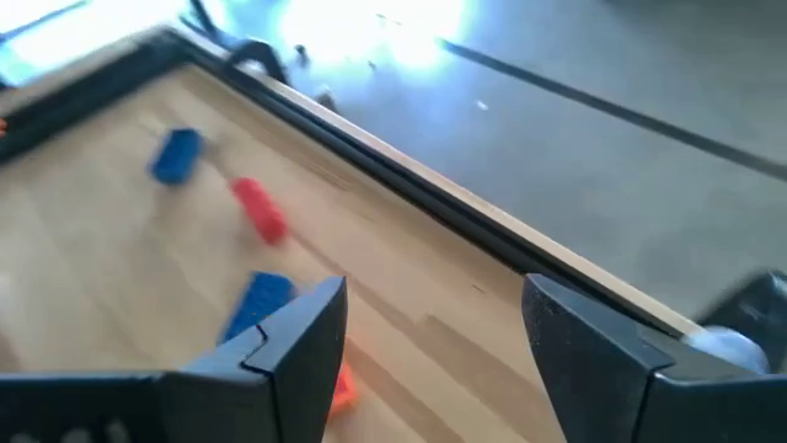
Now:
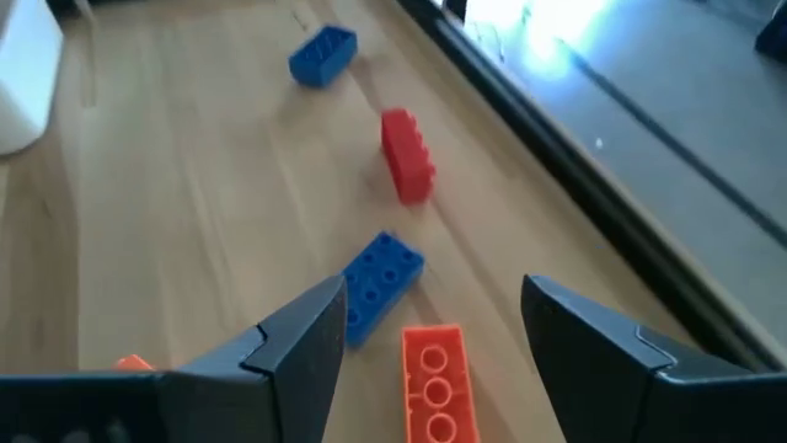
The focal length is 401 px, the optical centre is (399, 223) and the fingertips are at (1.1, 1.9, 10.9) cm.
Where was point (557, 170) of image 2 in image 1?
[381, 176]
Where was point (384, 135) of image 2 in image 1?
[242, 200]
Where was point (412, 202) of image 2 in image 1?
[275, 241]
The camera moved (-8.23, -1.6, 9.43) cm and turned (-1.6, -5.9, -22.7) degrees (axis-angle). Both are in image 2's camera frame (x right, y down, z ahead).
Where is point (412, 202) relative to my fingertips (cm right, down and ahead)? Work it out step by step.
In image 1: (275, 241)
Lens distortion: small
Corrected for the turn = (275, 241) rotated by (1.6, 5.9, 22.7) degrees = (323, 190)
Shift in x = 323 − 412 = -89 px
Pixels from centre = 323 − 399 = -76 px
Depth = (focal length × move right − pixels from centre × move ahead) ÷ shift = (401 × (-8.23) − (-76) × 9.43) ÷ (-89) = (-3300.23 − (-716.68)) ÷ (-89) = -2583.55 ÷ (-89) = 29.0 cm
Right of the camera = (x − centre x) × depth ÷ focal length = (412 − 399) × 29.0 ÷ 401 = 0.9 cm
Down from the camera = (y − centre y) × depth ÷ focal length = (202 − 223) × 29.0 ÷ 401 = -1.5 cm
Offset = (right, down, depth) − fingertips = (0.9, -1.5, 29.0) − (1.1, 1.9, 10.9) = (-0.2, -3.4, 18.1) cm
Would closing now pinch that exact spot? no
